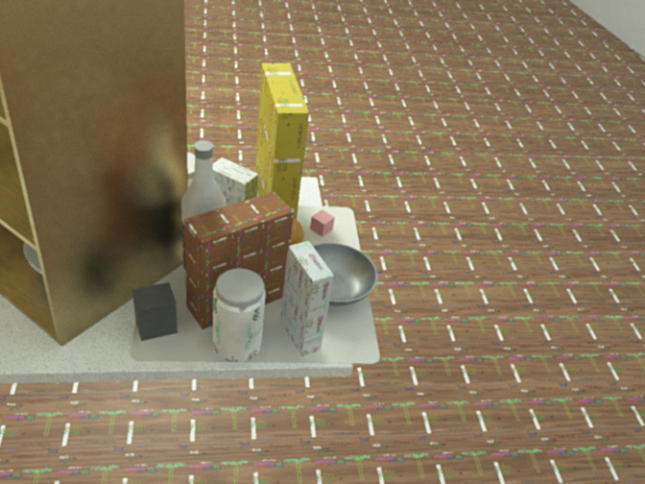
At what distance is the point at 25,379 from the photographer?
1.047 meters

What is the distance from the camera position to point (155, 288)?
1098 mm

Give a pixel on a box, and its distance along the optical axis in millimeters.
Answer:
(305,297), 1047 millimeters

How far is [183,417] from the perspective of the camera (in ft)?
5.671

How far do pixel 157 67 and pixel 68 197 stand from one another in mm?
230

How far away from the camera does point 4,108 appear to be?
2.588 feet

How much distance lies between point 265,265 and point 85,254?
0.976 ft

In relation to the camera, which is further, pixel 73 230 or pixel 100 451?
pixel 100 451

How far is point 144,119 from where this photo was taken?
984 millimetres

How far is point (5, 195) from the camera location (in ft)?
3.331

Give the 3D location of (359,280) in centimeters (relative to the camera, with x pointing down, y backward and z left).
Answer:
(7.6, -127.0, -7.2)

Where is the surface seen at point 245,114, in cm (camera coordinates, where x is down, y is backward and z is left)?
(-56.8, -290.6, 34.6)

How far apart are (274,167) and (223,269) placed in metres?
0.258

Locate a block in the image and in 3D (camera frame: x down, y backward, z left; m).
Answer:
(322, 223), at (-0.039, -1.350, 0.001)

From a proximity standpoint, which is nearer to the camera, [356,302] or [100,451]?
[356,302]

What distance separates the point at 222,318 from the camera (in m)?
1.032

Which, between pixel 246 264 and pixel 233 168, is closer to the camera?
pixel 246 264

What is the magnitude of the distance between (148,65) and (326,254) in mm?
524

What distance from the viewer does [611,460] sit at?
179.3cm
